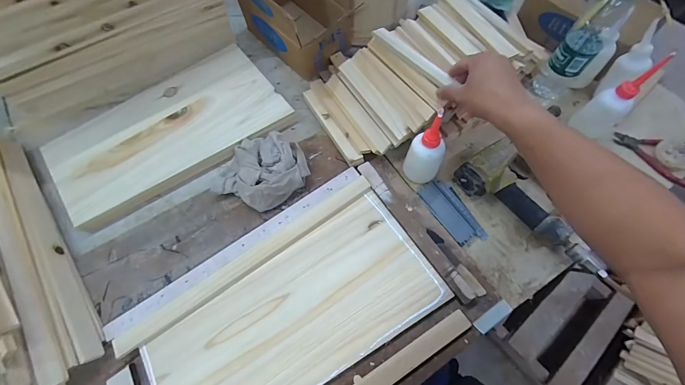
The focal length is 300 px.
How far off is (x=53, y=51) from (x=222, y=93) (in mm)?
275

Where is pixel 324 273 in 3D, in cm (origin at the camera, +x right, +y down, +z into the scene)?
(-2.8, 12.9, 48.3)

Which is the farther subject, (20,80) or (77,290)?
(20,80)

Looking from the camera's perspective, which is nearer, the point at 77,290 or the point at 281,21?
the point at 77,290

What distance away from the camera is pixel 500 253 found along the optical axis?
1.675ft

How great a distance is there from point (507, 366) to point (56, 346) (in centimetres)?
119.6

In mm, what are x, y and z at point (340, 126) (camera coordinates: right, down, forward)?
(-4, -128, 594)

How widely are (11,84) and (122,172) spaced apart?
225mm

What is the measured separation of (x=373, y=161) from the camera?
0.576 m

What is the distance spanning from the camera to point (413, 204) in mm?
541

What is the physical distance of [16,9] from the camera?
0.462 m

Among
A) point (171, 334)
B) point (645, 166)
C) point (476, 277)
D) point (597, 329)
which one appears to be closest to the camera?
point (171, 334)

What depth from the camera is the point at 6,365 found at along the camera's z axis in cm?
35.9

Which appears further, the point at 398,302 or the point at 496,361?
the point at 496,361

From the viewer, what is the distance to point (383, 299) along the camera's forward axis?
46.3cm

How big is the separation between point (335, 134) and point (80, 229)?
18.73 inches

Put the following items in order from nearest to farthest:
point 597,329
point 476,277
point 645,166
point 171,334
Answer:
point 171,334 → point 476,277 → point 645,166 → point 597,329

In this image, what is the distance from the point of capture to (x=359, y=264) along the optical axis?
495 millimetres

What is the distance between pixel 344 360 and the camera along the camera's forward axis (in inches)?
16.95

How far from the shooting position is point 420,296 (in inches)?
18.33

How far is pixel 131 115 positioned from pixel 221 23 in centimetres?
26.4

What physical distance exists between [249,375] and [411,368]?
22.6 centimetres

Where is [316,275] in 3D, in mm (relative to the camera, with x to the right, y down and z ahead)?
(-41, 132, 479)
